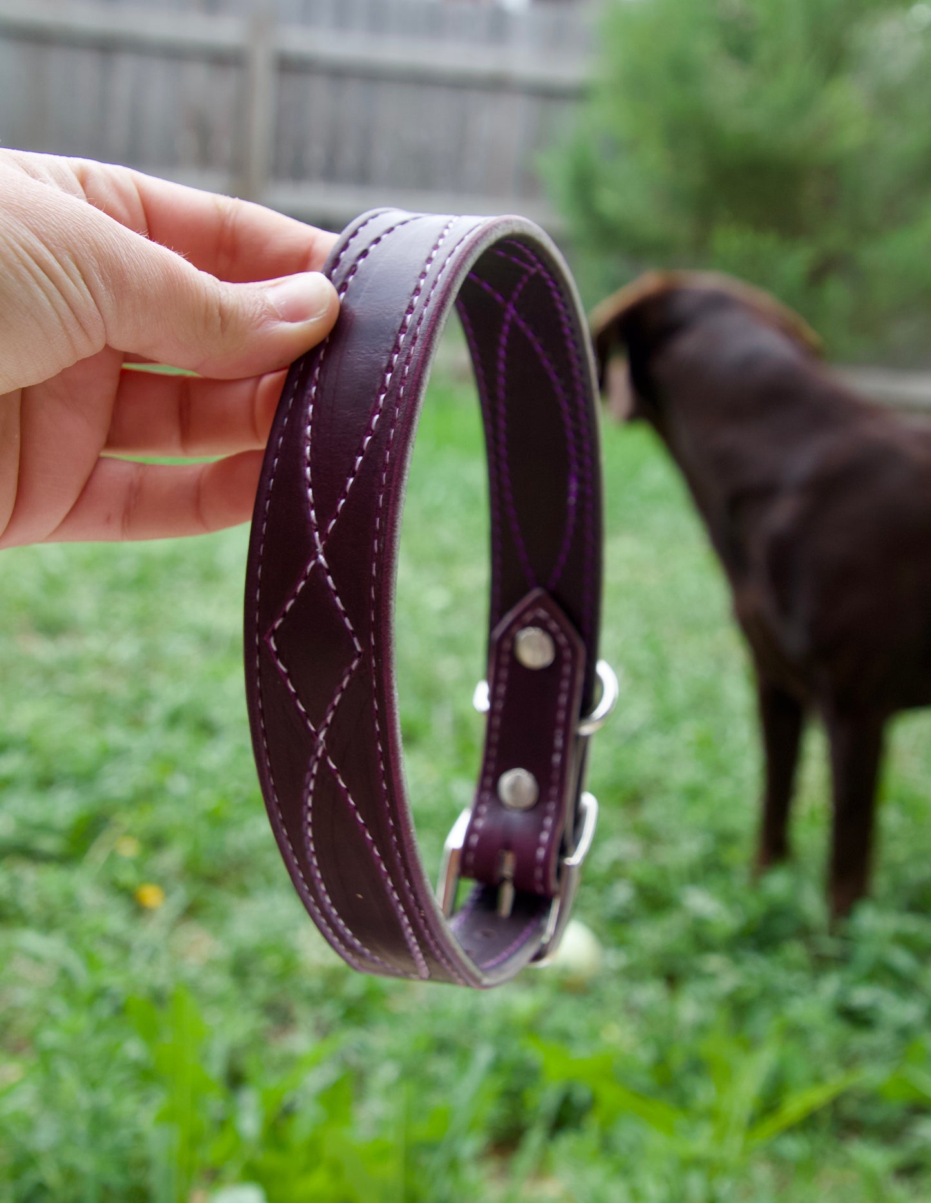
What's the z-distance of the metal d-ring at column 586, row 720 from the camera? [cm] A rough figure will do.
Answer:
33
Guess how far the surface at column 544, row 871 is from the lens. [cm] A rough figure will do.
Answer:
32
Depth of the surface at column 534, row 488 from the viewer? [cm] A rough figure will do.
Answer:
33
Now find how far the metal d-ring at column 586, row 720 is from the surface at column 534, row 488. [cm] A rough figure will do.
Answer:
5
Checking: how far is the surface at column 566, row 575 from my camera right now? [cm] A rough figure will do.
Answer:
33
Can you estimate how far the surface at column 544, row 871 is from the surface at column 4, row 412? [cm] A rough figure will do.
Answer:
15
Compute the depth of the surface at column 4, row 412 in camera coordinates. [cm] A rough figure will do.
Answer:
30
